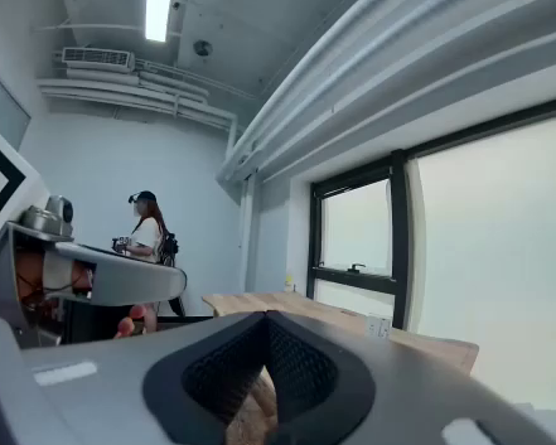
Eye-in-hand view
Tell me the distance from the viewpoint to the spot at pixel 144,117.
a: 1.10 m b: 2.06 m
b
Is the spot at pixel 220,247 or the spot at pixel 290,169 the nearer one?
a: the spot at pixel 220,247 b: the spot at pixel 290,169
b
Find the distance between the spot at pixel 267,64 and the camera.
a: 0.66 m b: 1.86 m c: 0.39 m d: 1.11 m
b
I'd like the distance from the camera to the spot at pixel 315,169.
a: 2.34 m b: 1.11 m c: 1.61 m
c
